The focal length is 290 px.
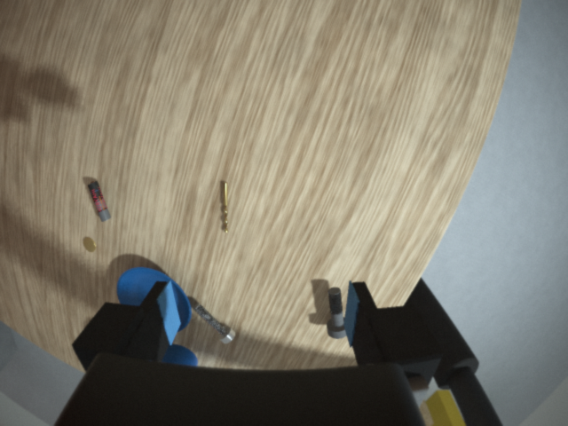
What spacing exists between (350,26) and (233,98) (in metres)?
0.14

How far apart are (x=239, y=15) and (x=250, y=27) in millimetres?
19

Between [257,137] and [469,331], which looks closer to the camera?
[257,137]

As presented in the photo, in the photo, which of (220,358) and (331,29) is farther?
(220,358)

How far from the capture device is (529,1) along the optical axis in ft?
2.77

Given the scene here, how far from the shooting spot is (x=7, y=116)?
10.62 inches

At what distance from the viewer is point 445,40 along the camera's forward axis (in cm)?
24.7

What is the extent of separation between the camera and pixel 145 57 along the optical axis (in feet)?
0.85

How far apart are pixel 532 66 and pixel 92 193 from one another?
6.051 ft

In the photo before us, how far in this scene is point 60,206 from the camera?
1.041 feet

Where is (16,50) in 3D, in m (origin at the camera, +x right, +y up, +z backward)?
(-0.384, 0.234, -0.237)

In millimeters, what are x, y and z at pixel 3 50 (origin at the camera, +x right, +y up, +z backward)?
(-420, 244, -233)

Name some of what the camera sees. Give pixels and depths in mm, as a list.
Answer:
- coin (90,244): 334 mm
- bolt (336,314): 339 mm
- bowl (142,283): 350 mm
- battery (98,201): 301 mm

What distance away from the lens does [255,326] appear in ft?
1.23

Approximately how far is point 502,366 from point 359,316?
2776 mm

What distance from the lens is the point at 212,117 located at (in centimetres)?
28.3

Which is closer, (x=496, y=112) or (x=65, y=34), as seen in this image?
(x=65, y=34)

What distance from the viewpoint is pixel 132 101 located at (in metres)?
0.28
